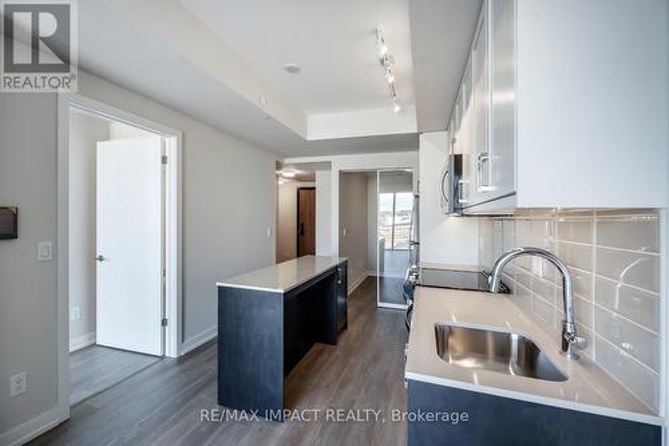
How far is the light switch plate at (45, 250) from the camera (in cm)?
186.8
